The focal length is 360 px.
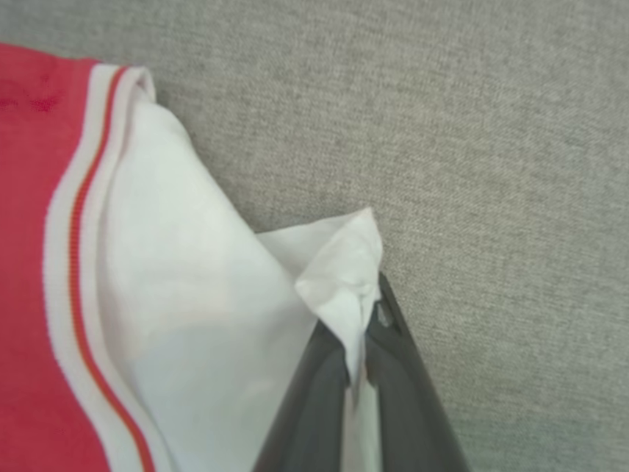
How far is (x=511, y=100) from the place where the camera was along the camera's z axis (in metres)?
0.104

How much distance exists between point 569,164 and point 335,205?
0.073 metres

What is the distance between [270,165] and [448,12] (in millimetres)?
71

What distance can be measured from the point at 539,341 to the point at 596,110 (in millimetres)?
74

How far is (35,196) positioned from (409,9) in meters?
0.120

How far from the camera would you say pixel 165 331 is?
0.105 metres

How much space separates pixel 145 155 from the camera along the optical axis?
0.101 m

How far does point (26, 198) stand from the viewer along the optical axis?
105 mm

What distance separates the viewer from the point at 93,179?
0.103m

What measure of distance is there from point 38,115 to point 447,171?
4.55 inches

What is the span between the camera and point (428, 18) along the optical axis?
105 mm

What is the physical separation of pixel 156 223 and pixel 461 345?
93 mm

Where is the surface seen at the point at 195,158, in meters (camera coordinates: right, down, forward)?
(-0.032, -0.021, 0.101)

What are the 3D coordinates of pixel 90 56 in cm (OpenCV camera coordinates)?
(-6.3, -5.1, 10.6)

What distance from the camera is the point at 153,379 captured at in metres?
0.107

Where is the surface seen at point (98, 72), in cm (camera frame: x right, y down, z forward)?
(-5.8, -4.4, 10.1)

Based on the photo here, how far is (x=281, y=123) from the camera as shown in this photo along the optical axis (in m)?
0.104

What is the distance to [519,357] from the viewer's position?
10.2 centimetres
